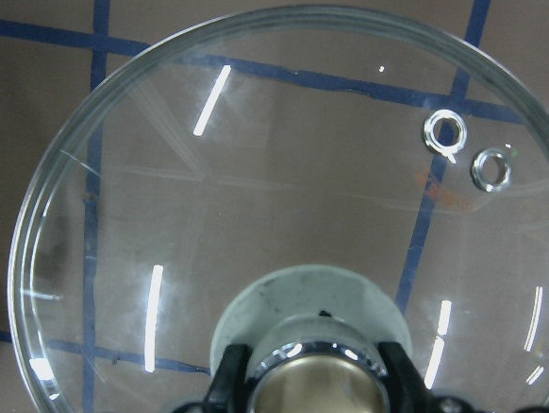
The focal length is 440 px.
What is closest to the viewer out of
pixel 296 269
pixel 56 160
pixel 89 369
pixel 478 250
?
pixel 296 269

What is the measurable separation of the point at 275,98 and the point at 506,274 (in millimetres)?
216

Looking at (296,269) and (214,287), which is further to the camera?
(214,287)

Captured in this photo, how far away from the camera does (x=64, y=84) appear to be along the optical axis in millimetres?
298

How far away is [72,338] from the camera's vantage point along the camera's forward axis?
1.110 ft

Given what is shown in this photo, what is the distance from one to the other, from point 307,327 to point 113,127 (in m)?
0.227

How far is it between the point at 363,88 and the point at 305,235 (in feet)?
0.360

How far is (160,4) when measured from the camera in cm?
28.2

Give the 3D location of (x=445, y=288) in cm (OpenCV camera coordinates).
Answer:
(12.9, 6.2, 33.0)

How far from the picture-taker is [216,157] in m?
0.311

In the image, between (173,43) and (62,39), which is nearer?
(173,43)

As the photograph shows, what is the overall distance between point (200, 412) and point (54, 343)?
0.916 ft

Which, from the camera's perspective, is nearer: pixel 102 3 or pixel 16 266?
pixel 16 266

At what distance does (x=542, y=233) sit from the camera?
322 mm

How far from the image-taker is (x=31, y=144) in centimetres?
31.0

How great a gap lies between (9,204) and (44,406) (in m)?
0.185

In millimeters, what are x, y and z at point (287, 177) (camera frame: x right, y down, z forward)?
(9, -21, 308)

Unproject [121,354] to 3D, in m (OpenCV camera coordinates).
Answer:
(-0.120, 0.116, 0.343)

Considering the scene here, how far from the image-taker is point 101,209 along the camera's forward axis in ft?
1.041

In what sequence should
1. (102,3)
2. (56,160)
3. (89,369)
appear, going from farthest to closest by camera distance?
(89,369) > (102,3) > (56,160)

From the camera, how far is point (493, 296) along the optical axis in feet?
1.098

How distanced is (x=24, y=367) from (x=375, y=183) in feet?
0.755

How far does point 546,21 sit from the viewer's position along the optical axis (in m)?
0.275
